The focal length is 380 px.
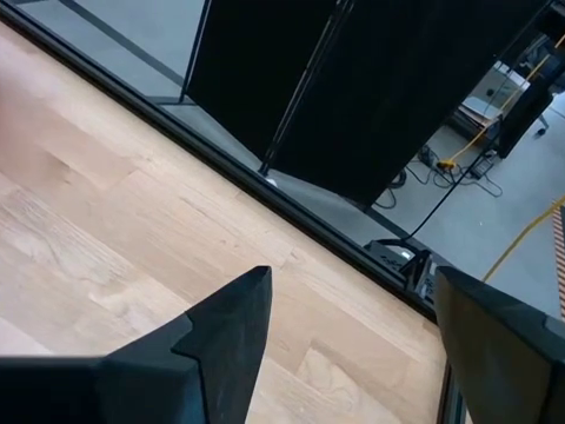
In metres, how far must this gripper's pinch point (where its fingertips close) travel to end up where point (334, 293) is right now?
0.337

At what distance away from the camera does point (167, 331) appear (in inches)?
2.69

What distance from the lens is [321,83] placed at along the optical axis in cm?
139.6

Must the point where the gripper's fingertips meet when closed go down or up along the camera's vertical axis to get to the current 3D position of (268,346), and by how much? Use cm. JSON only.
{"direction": "down", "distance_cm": 11.1}

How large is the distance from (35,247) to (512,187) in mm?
3021

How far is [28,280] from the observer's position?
0.332 meters

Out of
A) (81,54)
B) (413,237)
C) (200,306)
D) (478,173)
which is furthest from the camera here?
(478,173)

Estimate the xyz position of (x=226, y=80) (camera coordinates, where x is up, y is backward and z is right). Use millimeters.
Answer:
(568, -1670, -237)

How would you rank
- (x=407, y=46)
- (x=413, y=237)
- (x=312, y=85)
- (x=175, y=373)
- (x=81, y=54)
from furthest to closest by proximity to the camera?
1. (x=413, y=237)
2. (x=312, y=85)
3. (x=407, y=46)
4. (x=81, y=54)
5. (x=175, y=373)

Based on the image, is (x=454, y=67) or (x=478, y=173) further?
(x=478, y=173)

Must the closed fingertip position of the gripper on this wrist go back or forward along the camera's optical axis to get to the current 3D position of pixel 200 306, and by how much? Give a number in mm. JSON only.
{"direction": "back", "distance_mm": 28}

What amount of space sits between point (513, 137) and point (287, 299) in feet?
9.780

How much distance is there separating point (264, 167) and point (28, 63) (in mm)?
1287

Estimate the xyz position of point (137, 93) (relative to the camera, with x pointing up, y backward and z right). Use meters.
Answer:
(0.147, -0.487, -0.179)

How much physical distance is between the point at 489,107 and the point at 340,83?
2099 millimetres

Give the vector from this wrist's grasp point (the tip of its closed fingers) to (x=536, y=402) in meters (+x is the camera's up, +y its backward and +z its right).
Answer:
(-0.013, 0.049, 0.022)

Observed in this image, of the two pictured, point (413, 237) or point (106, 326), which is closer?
point (106, 326)

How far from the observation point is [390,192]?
2043 mm

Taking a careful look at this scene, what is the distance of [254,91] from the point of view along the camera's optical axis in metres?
1.600

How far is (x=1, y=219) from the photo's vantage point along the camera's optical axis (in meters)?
0.355

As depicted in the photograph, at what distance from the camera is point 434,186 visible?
7.418 ft

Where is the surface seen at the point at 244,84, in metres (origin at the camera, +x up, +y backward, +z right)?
(0.535, -1.611, -0.156)

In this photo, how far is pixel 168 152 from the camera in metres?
0.473

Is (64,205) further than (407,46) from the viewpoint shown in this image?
No

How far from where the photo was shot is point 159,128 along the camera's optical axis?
0.486m

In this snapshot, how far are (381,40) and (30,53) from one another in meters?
1.058

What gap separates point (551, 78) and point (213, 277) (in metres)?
2.980
